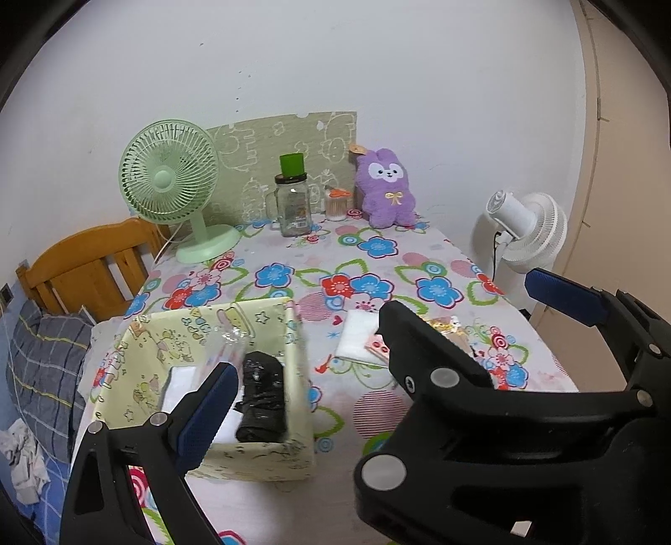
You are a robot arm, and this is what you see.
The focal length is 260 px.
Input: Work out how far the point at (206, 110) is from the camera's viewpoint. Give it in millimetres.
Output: 458 millimetres
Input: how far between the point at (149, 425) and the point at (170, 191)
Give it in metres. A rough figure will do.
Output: 0.46 metres
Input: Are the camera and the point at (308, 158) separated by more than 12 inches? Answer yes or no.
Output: yes
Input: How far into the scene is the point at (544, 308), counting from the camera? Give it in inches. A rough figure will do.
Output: 42 inches
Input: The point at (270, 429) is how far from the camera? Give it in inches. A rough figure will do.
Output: 8 inches
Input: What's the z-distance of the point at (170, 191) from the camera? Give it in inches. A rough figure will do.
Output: 15 inches
